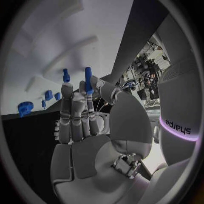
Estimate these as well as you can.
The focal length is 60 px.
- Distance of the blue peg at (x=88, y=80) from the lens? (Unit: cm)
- about 11.4 cm
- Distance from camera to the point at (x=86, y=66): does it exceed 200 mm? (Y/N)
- N
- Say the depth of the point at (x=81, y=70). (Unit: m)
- about 0.125 m
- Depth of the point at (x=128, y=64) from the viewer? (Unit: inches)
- about 8.3 in
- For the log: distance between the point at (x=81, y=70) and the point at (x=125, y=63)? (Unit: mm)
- about 164 mm
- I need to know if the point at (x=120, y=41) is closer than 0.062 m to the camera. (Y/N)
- N
